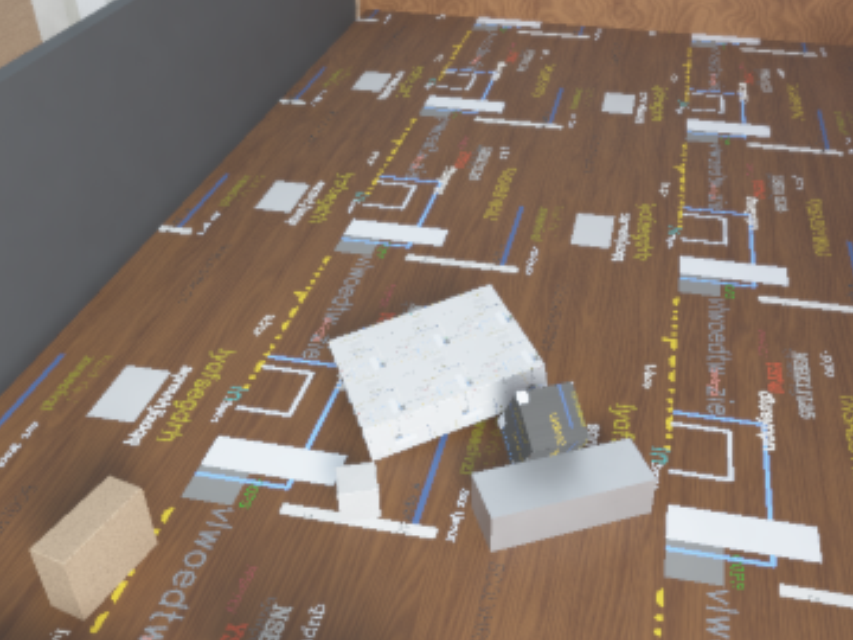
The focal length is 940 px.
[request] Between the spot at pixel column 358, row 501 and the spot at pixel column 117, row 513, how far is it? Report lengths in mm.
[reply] approx. 168 millimetres
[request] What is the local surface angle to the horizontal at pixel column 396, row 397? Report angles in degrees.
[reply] approx. 10°
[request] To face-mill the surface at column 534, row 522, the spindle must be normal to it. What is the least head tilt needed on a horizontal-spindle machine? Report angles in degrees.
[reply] approx. 1°
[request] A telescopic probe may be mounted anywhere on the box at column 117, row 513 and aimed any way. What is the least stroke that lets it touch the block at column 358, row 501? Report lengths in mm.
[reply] approx. 134 millimetres
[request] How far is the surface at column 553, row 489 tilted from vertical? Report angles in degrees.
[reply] approx. 89°
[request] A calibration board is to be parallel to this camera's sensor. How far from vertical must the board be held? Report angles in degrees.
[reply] approx. 36°
